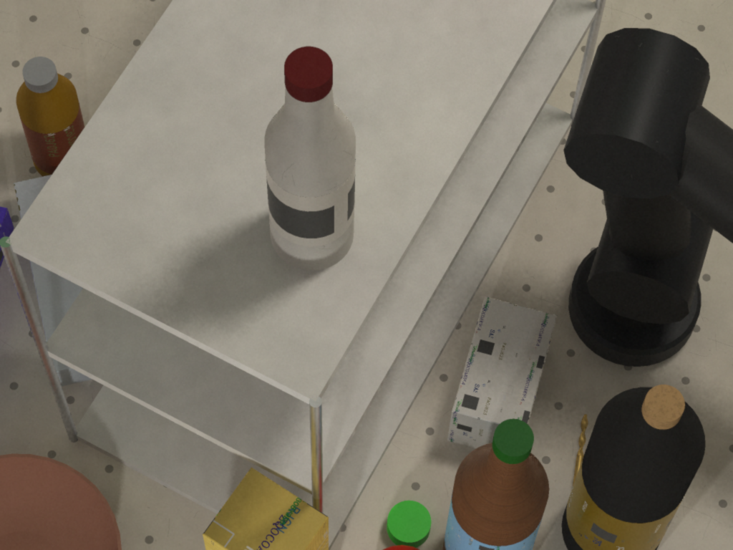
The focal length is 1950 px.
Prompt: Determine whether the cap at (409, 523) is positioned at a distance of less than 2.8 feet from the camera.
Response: No

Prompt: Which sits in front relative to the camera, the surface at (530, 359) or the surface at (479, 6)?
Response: The surface at (479, 6)

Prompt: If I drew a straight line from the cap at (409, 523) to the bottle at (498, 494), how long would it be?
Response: Approximately 0.7 feet

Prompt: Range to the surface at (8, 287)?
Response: Approximately 6.0 feet

